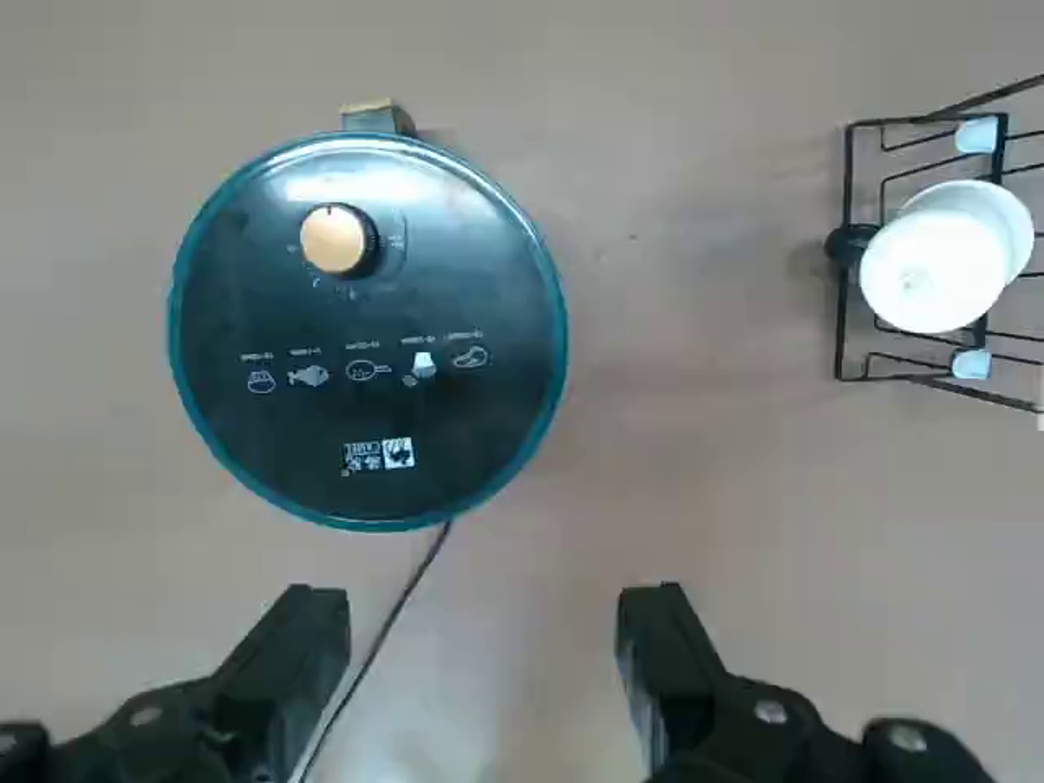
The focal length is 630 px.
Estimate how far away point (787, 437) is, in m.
0.605
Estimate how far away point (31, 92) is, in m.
0.548
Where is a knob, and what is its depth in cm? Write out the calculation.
Pixel: (338, 235)
Edge pixels: (300, 239), (376, 239)
Apparent size = 376 - 300 = 76 px
Actual size ≈ 3.5 cm
Depth = focal length · actual size / apparent size = 630 · 3.5 / 76 = 29.0 cm
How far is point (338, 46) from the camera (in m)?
0.537
